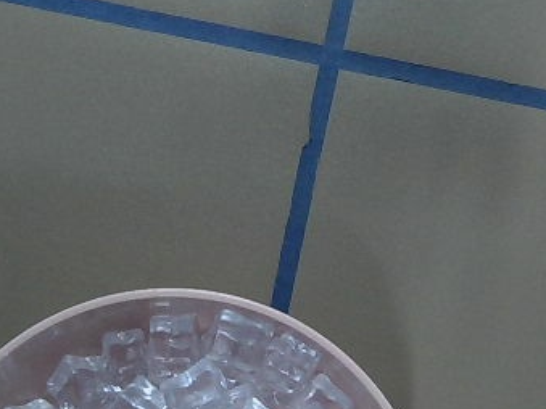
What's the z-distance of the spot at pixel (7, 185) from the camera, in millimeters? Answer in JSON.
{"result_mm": 377}
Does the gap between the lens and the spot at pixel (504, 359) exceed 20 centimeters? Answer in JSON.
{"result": true}
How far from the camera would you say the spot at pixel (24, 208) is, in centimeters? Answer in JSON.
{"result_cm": 37.7}
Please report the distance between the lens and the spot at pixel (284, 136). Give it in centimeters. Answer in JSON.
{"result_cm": 38.1}
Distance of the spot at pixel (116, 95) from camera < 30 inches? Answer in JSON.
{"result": true}
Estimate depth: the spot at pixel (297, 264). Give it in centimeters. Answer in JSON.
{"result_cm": 37.7}
